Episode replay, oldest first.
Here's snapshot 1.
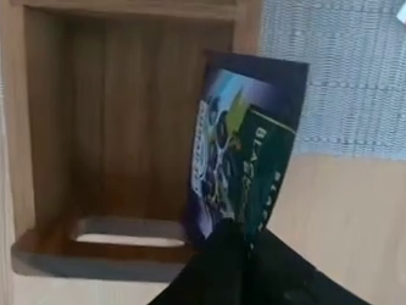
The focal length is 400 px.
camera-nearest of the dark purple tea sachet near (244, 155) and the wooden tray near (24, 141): dark purple tea sachet
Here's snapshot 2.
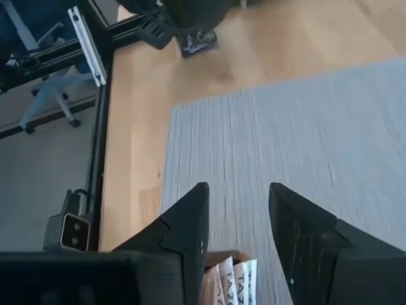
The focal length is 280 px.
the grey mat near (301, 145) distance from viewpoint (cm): 34.8
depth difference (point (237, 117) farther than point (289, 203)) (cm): 32.3
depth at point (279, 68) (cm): 43.3
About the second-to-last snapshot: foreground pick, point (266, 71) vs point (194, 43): point (266, 71)
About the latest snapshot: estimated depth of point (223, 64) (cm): 47.8
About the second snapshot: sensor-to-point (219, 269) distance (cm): 23.0
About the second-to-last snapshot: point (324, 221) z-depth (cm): 18.5
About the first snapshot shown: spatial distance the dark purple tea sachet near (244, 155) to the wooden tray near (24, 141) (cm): 7.4
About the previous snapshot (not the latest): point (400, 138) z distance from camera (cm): 17.6
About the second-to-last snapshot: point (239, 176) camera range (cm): 10.5
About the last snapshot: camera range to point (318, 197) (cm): 30.7
